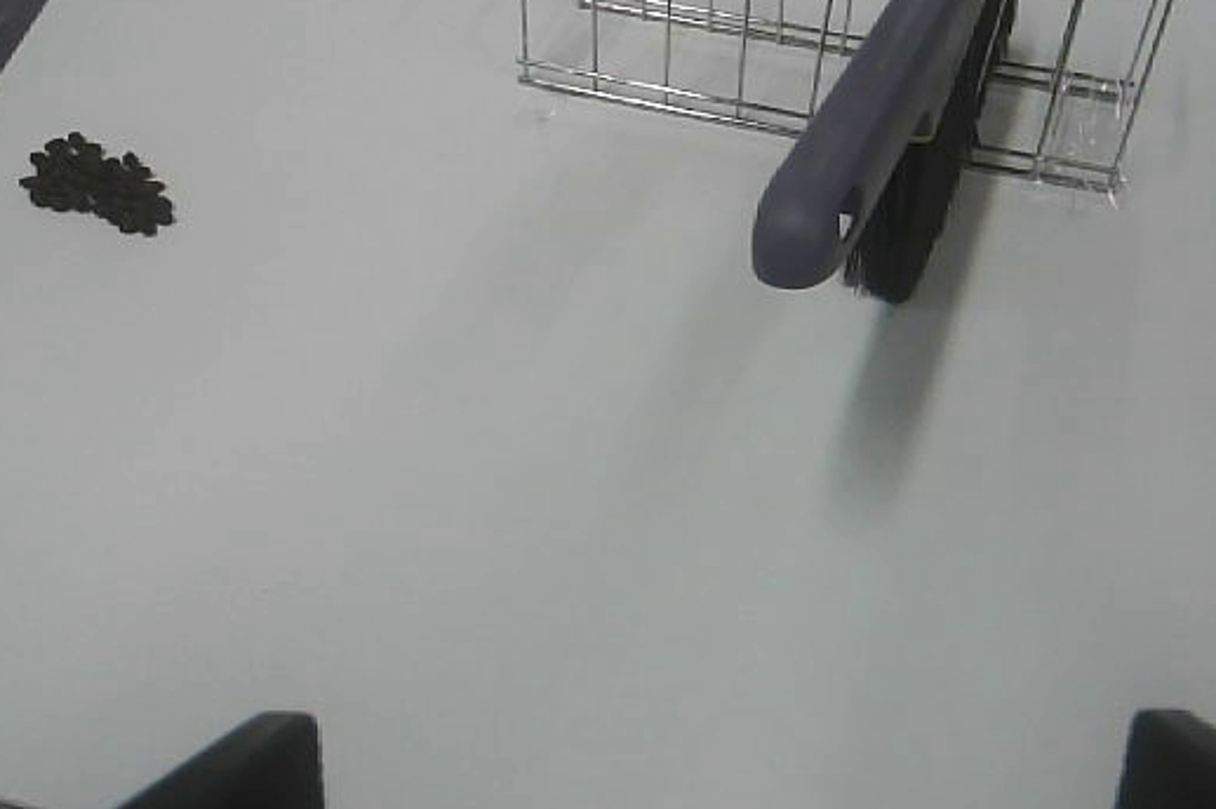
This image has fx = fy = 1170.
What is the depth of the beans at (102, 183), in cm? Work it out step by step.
Actual size: about 6.8 cm
Endpoints: (30, 162), (172, 204)
Apparent size = sqrt((172 - 30)^2 + (204 - 162)^2) = 148 px
Depth = focal length * actual size / apparent size = 1170 * 6.8 / 148 = 53.8 cm
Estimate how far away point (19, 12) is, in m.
0.595
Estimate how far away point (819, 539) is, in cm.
42.4
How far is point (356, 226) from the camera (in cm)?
51.6
